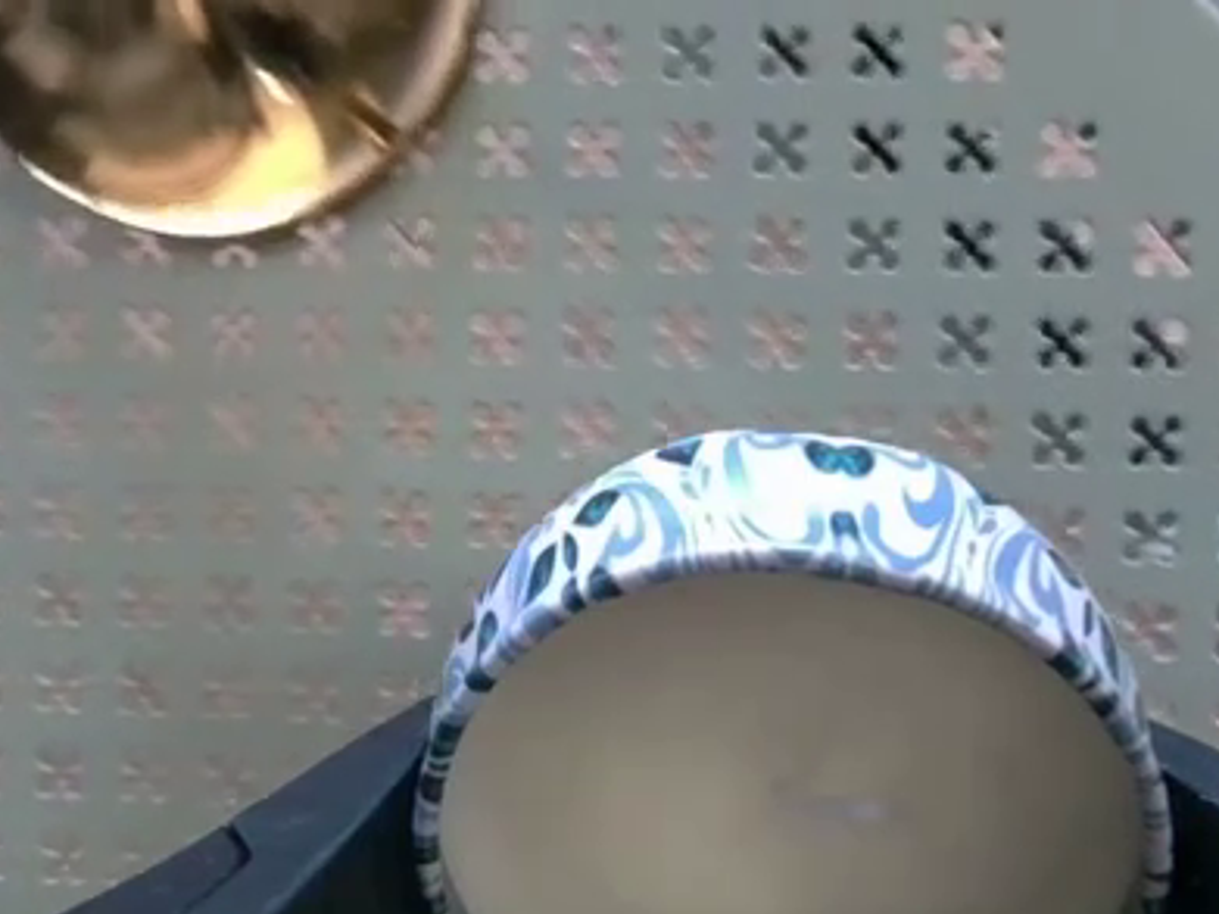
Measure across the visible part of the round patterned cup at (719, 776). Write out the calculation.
Actual size ≈ 5.9 cm
Edges: (419, 776), (1161, 776)
Apparent size = 1161 − 419 = 742 px
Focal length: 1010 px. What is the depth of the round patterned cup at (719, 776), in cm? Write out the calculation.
Depth = focal length × actual size / apparent size = 1010 × 5.9 / 742 = 8.0 cm
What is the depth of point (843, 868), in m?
0.084
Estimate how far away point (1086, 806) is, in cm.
8.0
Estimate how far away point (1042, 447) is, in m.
0.121
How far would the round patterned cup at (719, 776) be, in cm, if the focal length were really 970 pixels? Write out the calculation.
Depth = focal length × actual size / apparent size = 970 × 5.9 / 742 = 7.7 cm
